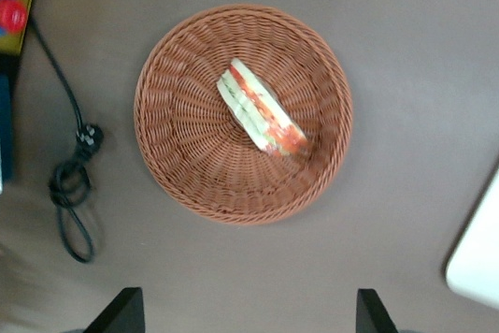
A slot cut to match the width of the sandwich is used for the basket at (x=183, y=134). Is the slot too wide or too narrow for it?
Too narrow.
Would it be wrong to call the basket at (x=183, y=134) the larger one compared with the sandwich?
No.
